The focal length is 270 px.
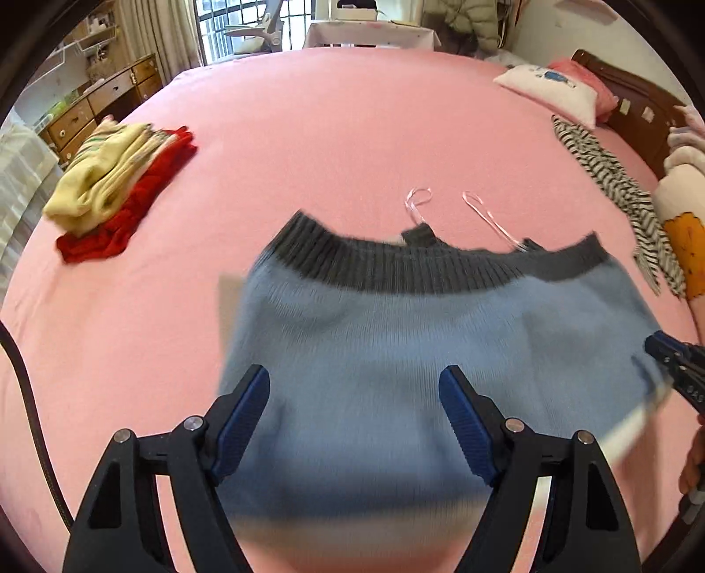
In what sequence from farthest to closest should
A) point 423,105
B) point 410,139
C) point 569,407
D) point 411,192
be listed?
point 423,105 → point 410,139 → point 411,192 → point 569,407

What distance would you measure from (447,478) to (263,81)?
2.391ft

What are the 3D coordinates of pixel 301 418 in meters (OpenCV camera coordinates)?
(-0.024, 0.058, 0.124)

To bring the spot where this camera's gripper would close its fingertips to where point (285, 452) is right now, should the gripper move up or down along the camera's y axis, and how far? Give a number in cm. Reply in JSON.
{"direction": "down", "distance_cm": 3.8}

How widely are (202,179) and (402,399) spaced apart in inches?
12.11

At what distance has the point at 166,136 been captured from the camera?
0.872 ft

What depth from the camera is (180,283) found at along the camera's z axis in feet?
0.643

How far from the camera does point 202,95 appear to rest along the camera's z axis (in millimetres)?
433

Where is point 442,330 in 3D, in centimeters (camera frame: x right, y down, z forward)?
(5.6, 1.8, 15.8)

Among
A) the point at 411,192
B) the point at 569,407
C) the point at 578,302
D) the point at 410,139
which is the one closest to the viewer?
the point at 569,407

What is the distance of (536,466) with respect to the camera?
5.1 centimetres

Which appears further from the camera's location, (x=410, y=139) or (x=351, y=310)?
(x=410, y=139)

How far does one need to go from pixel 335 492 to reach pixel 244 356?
85mm

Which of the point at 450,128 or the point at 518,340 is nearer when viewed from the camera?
the point at 518,340

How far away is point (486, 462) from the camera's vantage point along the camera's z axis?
6.3cm

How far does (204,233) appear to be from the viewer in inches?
8.71

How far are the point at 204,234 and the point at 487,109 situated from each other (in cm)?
60.1

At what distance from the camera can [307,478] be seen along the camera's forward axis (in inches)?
4.20

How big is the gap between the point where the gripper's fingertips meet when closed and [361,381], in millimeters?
11

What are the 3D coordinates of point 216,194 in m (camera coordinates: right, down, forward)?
(-0.143, -0.112, 0.248)

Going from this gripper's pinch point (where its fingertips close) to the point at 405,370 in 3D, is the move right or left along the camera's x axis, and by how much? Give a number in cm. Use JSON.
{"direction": "right", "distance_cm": 2.9}

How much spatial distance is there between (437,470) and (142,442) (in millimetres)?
127

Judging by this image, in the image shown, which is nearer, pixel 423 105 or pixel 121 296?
pixel 121 296

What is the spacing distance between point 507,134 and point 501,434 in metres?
0.525

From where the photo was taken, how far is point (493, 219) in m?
0.248

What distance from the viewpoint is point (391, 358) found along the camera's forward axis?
144mm

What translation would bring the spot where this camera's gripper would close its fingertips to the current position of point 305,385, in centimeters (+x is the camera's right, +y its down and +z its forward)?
(-2.3, 0.9, 0.4)
